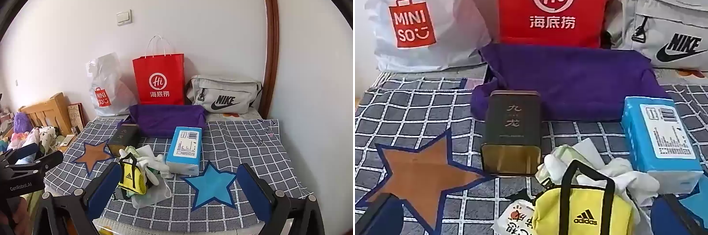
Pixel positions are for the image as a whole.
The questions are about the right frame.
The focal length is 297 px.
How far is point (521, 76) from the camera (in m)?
0.599
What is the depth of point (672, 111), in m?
0.436
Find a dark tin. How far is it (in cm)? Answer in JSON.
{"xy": [511, 133], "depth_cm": 38.5}
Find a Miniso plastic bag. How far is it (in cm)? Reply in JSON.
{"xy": [417, 4], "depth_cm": 48.2}
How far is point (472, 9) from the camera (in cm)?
57.1
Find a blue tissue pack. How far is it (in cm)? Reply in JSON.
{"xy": [660, 143], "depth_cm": 38.2}
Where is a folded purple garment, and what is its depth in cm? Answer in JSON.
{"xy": [571, 85], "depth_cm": 57.5}
